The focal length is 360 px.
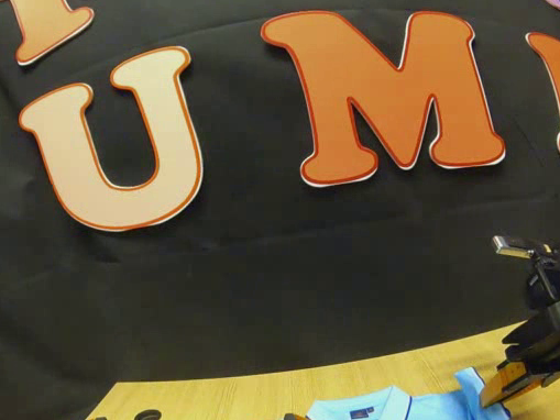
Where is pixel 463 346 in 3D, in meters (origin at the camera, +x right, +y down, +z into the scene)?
(0.402, 0.287, 0.611)

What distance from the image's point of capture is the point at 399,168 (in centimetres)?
55.1

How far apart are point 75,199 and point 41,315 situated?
304 mm

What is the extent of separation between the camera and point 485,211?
1.813ft

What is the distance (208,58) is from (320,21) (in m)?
0.197

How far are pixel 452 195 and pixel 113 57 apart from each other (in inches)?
24.48

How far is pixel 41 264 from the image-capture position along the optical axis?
1.896ft

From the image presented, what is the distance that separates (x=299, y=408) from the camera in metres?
0.525

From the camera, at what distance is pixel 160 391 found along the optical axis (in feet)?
2.016

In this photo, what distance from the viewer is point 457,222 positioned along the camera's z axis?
561 mm

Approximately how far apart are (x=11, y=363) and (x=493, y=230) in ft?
3.390

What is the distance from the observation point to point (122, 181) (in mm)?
552

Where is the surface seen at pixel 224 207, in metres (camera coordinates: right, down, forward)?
(-0.088, -0.006, 0.566)

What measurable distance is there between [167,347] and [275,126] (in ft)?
1.708

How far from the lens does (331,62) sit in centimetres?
50.9

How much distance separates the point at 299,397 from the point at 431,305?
1.057 feet

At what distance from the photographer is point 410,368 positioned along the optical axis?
0.584 m

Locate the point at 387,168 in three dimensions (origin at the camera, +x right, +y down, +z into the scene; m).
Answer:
(0.177, -0.080, 0.554)
